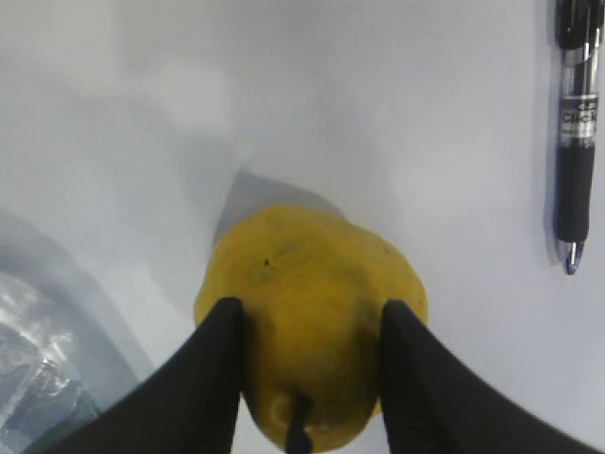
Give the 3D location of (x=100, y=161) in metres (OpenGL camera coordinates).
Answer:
(-0.066, 0.017, -0.154)

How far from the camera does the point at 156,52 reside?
14.7cm

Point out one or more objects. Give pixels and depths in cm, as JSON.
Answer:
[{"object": "black pen", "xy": [576, 132], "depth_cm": 17.7}]

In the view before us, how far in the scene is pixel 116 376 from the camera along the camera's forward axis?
177 mm

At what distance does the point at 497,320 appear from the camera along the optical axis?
0.20 m

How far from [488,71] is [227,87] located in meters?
0.09

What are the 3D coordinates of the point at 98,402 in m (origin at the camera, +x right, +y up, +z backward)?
(-0.078, -0.073, -0.179)

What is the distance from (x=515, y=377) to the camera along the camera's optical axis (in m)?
0.21

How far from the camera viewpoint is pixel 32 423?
176 millimetres

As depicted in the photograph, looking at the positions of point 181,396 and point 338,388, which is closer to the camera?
point 181,396

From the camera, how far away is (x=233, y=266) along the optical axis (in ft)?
0.45

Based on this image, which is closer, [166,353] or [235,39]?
[235,39]

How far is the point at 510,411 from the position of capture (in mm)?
72

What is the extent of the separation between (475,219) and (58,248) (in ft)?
0.51

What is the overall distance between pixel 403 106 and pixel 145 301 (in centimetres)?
11.7

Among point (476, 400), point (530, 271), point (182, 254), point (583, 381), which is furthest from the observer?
point (583, 381)

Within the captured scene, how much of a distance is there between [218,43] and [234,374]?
4.02 inches

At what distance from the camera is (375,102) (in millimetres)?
164
